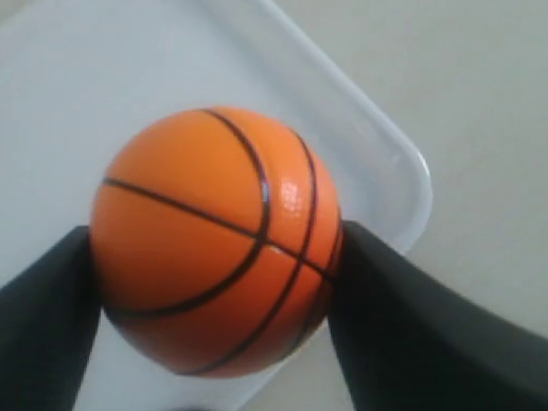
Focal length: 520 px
Operator: Determine whether the orange ball is narrower than 4 in. Reply YES or NO.
Robot: YES
